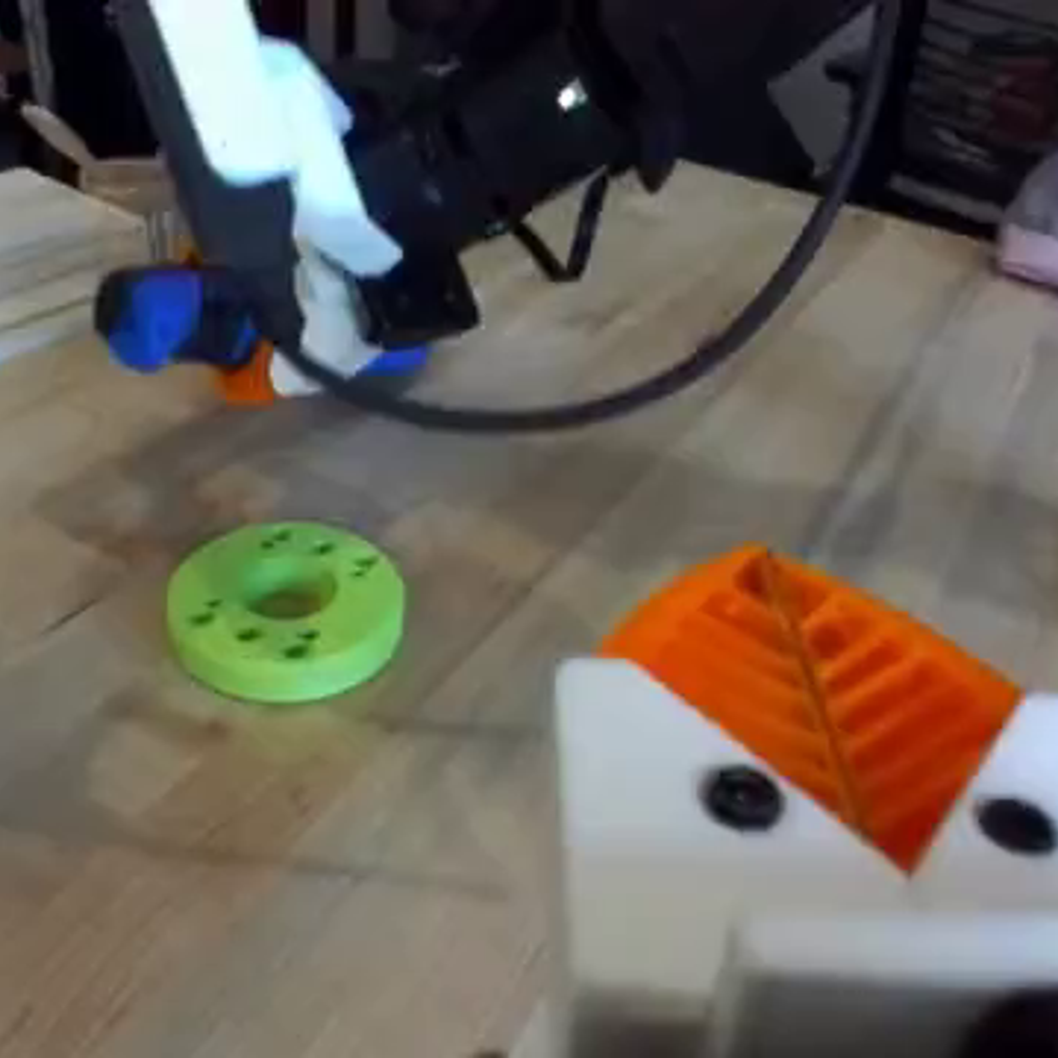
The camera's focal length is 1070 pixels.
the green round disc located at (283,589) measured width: 8.6 centimetres
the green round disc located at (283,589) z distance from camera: 42.4 centimetres
